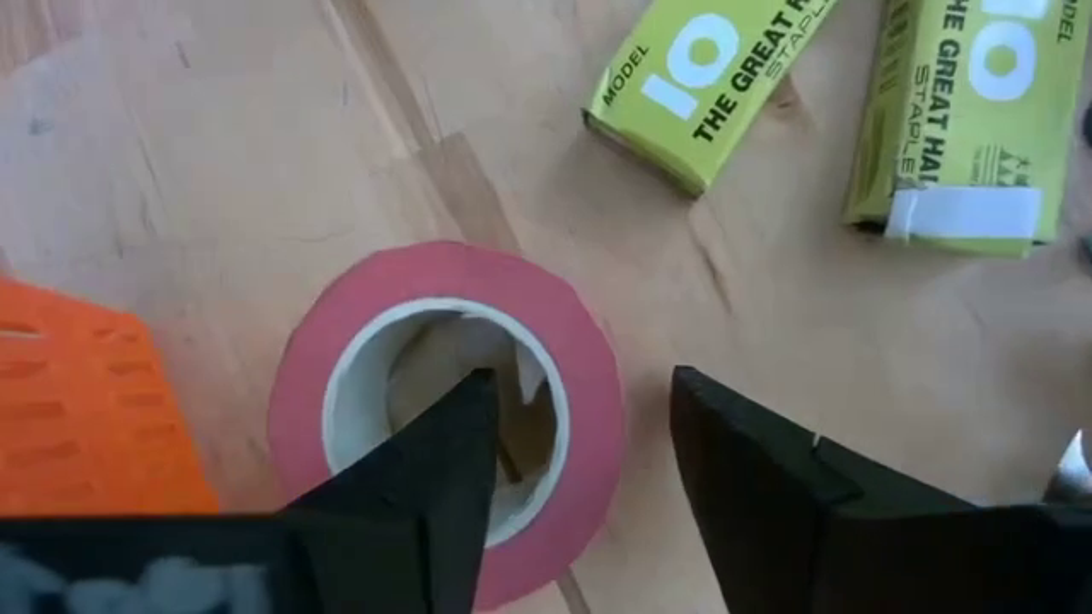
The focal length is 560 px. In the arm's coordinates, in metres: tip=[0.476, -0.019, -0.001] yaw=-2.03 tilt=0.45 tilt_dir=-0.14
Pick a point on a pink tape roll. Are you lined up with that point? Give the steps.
Pink tape roll: pixel (430, 278)
Spot straight below the gripper: (598, 401)
Error right in the picture ≈ -0.028 m
Error up in the picture ≈ 0.022 m
Picture right, in the arm's axes = (cos(yaw), sin(yaw)) = (cos(-2.03), sin(-2.03)) = (-0.443, -0.896)
Picture up, in the arm's axes = (-sin(yaw), cos(yaw)) = (0.896, -0.443)
Move = error right × picture right + error up × picture up = -0.028 × (-0.443, -0.896) + 0.022 × (0.896, -0.443) = (0.032, 0.015) m
Goal = tip + move = (0.476, -0.019) + (0.032, 0.015) = (0.508, -0.004) m
Length of the move = √(0.032² + 0.015²) = 0.035 m
Lined up (within 0.02 m)? 0.035 ≥ 0.02, so no
